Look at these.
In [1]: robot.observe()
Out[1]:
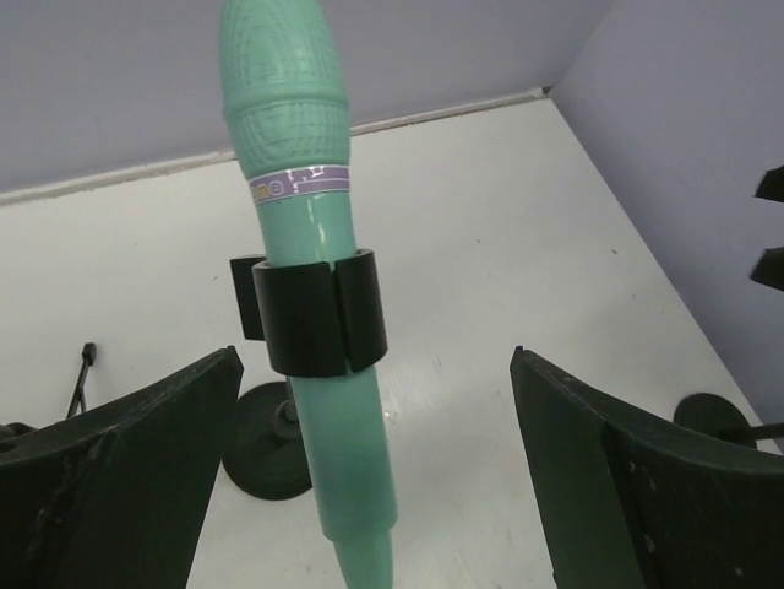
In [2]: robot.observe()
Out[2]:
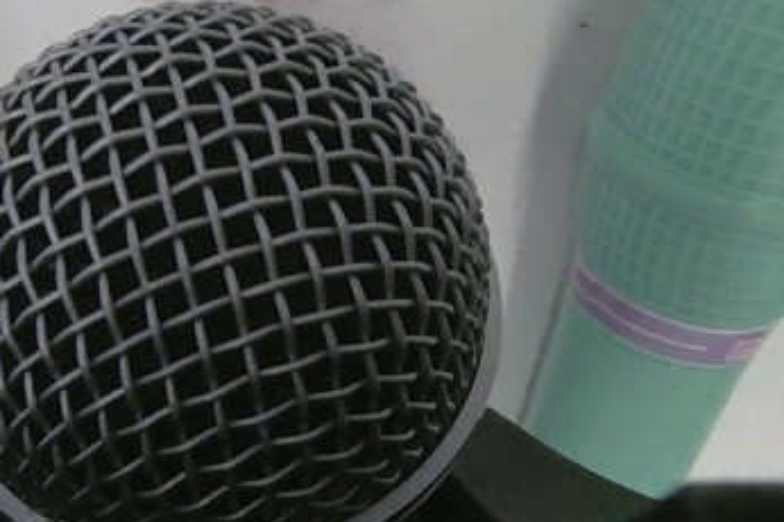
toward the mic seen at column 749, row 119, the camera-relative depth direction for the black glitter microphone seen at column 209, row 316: farther
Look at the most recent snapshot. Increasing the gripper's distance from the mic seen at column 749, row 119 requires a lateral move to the left.
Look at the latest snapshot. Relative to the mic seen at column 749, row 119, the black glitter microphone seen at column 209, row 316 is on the left in the image.
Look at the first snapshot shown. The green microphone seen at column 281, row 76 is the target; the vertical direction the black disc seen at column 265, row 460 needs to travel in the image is up.
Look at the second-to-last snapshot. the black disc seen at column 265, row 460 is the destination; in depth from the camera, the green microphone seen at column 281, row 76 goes farther
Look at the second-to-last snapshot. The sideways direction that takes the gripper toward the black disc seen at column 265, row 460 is left.
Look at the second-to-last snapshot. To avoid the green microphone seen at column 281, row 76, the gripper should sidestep right.
